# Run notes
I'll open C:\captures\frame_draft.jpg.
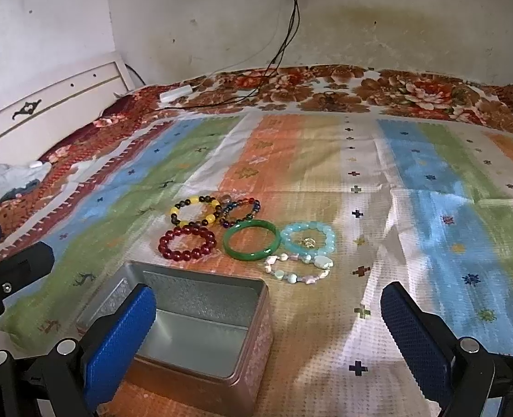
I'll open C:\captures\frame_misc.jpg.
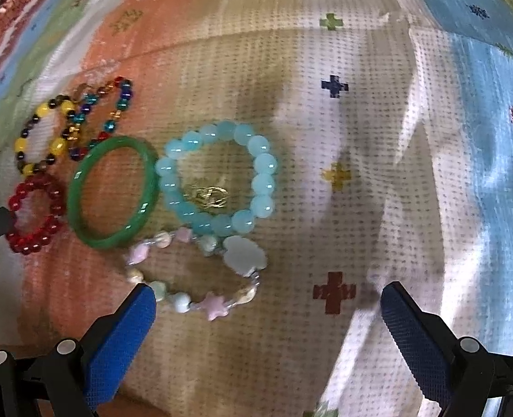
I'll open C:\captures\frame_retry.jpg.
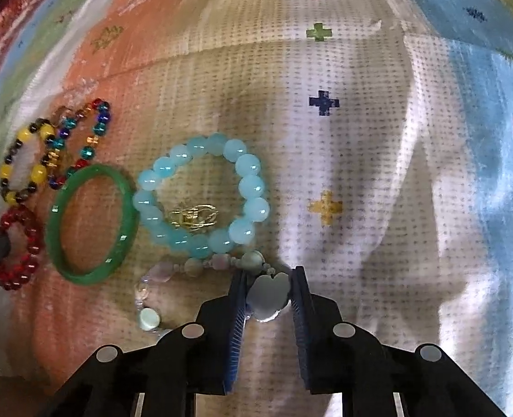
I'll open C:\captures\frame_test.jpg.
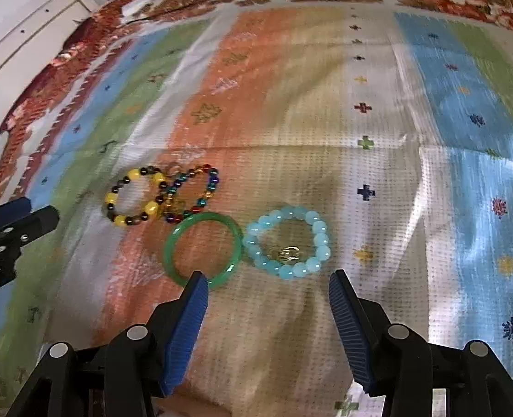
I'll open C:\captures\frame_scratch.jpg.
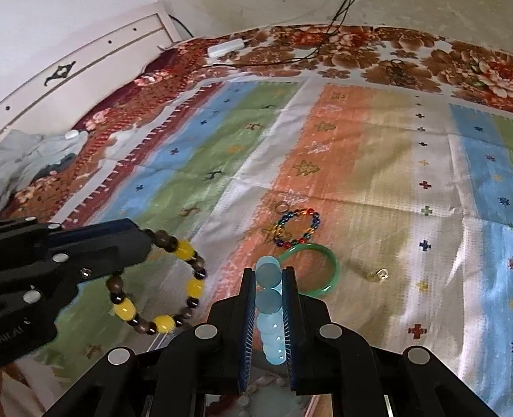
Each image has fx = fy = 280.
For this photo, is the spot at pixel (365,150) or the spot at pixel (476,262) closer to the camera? It's the spot at pixel (476,262).
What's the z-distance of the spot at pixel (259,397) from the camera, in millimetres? Maybe 222 mm.
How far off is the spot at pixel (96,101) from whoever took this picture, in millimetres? Maybe 869 mm.
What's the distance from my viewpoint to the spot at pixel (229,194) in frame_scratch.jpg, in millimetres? It's 432 mm away.
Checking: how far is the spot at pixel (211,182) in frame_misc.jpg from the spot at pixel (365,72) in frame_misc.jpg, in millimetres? roughly 113 mm
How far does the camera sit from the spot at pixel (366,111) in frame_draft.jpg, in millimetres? Its depth is about 771 mm.
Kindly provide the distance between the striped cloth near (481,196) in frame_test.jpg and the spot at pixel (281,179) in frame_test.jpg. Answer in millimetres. Around 197 mm, point to point.
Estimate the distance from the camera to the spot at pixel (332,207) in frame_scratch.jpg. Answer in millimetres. Depth: 380 mm.
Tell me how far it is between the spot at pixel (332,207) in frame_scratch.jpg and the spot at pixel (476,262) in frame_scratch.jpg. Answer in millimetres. roughly 213 mm
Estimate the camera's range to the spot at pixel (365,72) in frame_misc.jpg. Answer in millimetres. About 149 mm from the camera.
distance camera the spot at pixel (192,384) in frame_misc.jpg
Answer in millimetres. 125 mm.
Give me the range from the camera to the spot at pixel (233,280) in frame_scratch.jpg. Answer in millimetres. Roughly 326 mm.
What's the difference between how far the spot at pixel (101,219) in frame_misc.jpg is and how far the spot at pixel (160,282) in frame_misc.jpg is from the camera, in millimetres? The spot at pixel (101,219) in frame_misc.jpg is farther by 21 mm.
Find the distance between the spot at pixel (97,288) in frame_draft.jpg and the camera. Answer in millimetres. 299 mm from the camera.
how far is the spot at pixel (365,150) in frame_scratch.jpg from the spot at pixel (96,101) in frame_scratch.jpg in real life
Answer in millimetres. Estimated: 934 mm.
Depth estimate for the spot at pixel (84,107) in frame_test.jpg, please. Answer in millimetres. I'd estimate 462 mm.
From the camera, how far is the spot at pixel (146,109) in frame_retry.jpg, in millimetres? The camera is 166 mm from the spot at pixel (146,109) in frame_retry.jpg.
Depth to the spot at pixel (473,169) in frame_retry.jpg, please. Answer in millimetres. I'd estimate 115 mm.
